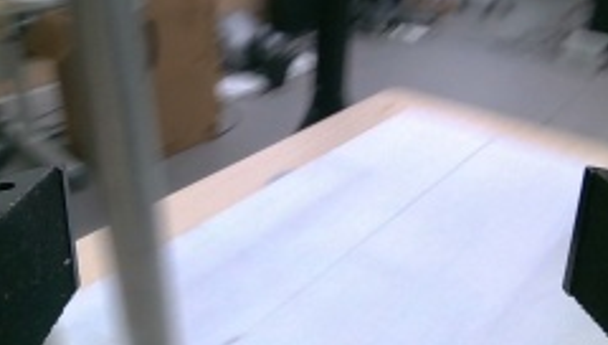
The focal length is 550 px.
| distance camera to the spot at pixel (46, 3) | 142cm |
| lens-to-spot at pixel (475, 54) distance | 320cm |
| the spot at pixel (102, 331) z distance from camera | 40cm |
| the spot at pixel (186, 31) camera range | 187cm |
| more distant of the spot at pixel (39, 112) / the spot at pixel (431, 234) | The spot at pixel (39, 112) |
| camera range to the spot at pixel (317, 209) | 56cm |
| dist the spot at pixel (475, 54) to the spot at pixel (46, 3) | 244cm |
